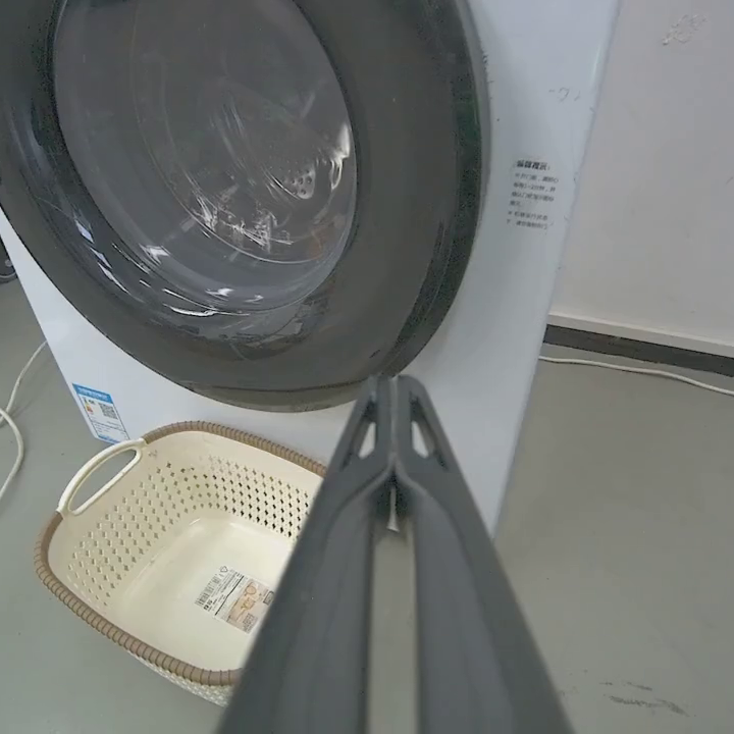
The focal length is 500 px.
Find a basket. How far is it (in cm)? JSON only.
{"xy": [164, 557], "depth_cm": 64.5}
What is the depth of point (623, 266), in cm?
88.6
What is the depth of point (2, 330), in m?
1.09
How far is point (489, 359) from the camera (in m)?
0.44
